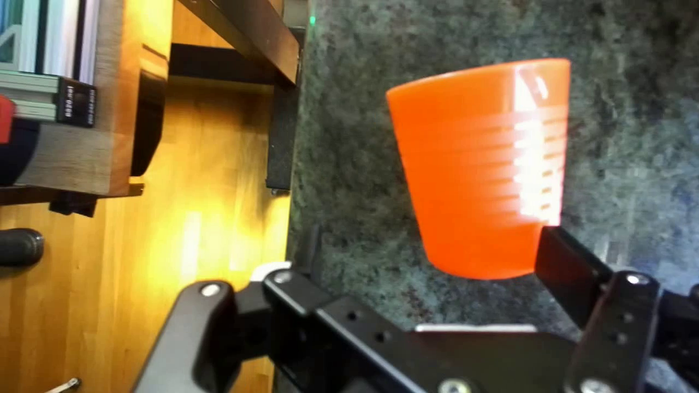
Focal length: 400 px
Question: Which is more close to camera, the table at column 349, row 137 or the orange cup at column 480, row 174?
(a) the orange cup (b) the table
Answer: a

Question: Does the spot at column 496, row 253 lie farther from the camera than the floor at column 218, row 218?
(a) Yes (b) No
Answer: b

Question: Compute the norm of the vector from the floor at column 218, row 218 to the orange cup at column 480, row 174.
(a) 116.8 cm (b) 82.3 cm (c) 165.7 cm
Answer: a

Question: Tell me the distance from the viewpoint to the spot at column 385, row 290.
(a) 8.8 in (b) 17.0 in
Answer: a

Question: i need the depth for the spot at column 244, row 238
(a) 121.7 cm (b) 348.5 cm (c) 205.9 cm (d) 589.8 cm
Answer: a

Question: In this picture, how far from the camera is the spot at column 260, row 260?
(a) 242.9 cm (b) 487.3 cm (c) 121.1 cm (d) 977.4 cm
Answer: c

